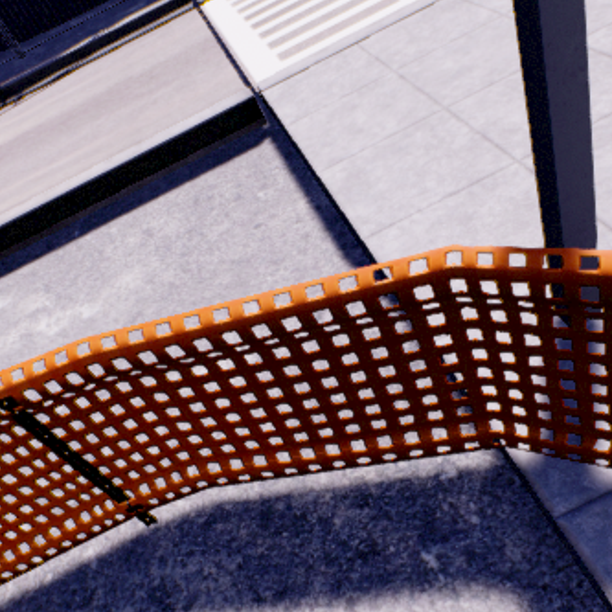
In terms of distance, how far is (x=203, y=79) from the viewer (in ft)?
31.3

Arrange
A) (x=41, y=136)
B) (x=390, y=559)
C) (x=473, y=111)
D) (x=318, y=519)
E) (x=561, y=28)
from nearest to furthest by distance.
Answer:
1. (x=561, y=28)
2. (x=390, y=559)
3. (x=318, y=519)
4. (x=473, y=111)
5. (x=41, y=136)

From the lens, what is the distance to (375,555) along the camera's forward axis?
2.66 metres

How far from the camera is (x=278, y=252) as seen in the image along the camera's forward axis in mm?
5489

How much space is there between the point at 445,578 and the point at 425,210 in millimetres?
2640

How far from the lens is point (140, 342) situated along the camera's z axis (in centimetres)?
246

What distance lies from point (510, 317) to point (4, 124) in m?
12.7

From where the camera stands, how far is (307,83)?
6977mm

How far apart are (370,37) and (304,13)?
3224mm

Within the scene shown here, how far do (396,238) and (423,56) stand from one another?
3011mm

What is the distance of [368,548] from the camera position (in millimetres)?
2700

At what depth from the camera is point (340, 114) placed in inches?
237

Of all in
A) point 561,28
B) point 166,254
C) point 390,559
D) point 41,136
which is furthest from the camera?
point 41,136

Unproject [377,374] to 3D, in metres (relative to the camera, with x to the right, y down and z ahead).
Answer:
(0.32, 0.30, 2.50)

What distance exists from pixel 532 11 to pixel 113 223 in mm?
6199

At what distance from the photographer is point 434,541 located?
8.52 feet

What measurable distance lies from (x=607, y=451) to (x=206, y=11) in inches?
498

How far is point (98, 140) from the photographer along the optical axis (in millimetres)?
9354

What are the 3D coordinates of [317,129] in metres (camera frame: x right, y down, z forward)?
(0.13, -1.70, 6.00)

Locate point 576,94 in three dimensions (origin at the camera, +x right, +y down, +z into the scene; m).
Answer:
(1.04, -0.79, 2.28)

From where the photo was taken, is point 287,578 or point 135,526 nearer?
point 287,578

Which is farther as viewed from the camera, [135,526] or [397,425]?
[135,526]
